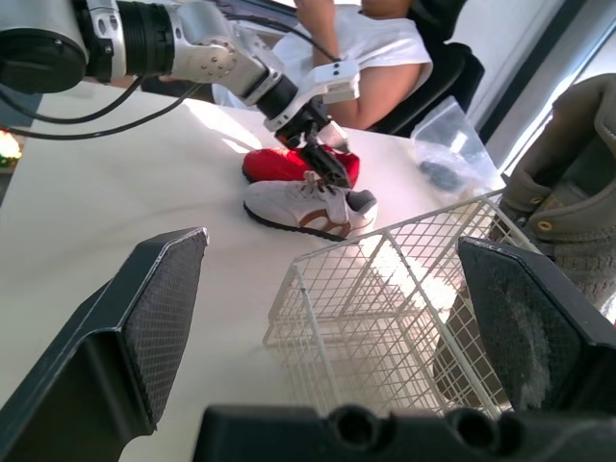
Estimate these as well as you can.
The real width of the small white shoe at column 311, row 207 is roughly 6.4 centimeters.
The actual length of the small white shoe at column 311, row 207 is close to 15.6 centimeters.
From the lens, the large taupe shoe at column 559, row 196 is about 23.7 centimeters away.
